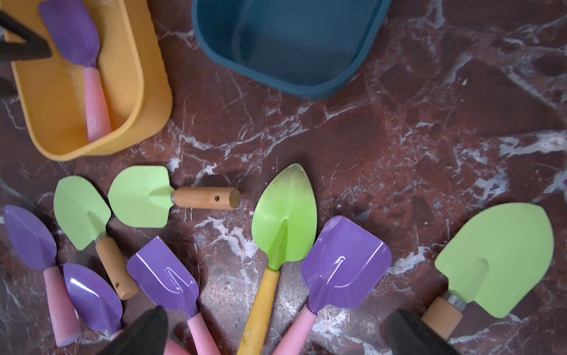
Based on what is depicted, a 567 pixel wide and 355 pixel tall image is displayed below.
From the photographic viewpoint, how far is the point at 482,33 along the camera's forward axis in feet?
0.762

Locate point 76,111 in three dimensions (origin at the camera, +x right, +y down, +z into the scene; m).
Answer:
(-0.281, -0.083, 0.318)

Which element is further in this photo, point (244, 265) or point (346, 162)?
point (244, 265)

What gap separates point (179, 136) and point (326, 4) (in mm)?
218

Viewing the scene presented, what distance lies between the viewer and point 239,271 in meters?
0.284

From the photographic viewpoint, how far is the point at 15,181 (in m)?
0.361

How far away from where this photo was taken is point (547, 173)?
0.730ft

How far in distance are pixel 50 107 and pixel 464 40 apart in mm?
466

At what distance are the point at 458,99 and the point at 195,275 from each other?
338 mm

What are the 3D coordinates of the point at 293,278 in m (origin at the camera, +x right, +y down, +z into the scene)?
(0.010, 0.107, 0.271)

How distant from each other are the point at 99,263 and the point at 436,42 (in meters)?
0.480

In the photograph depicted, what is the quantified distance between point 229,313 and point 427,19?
0.365m

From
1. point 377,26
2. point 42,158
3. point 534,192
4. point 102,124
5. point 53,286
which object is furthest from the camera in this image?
point 42,158

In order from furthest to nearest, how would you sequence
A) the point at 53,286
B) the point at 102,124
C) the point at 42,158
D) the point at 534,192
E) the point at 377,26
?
the point at 42,158 > the point at 53,286 > the point at 102,124 > the point at 534,192 > the point at 377,26

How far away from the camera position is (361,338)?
0.839ft

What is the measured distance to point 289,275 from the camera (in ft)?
0.892

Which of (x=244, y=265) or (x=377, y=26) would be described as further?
(x=244, y=265)

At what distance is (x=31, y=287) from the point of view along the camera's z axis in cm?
35.7

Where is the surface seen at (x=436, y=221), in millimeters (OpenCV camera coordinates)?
(150, 41, 241)

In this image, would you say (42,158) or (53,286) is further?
(42,158)

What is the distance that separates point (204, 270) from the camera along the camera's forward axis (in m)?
0.294

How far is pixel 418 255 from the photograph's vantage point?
0.244 metres
